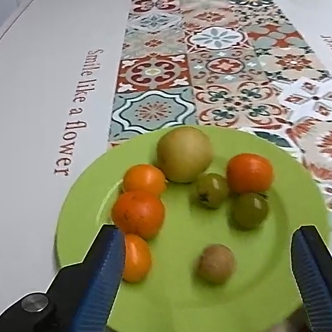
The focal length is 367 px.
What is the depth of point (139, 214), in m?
0.27
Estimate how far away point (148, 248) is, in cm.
28.0
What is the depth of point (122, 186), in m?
0.30
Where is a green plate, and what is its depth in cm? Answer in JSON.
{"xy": [272, 308], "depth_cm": 22.6}
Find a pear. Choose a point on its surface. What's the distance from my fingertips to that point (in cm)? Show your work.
Where the fingertips would meet: pixel (207, 235), depth ≈ 13.1 cm
Pear: pixel (184, 154), depth ≈ 30.7 cm
Forward = object depth - fingertip depth = 30.7 - 13.1 = 17.6 cm
Right of the fingertips ≈ -2.0 cm
Down from the fingertips ≈ -2.3 cm
Straight-line distance = √(forward² + right² + down²) = √(17.6² + (-2.0)² + (-2.3)²) = 17.9 cm
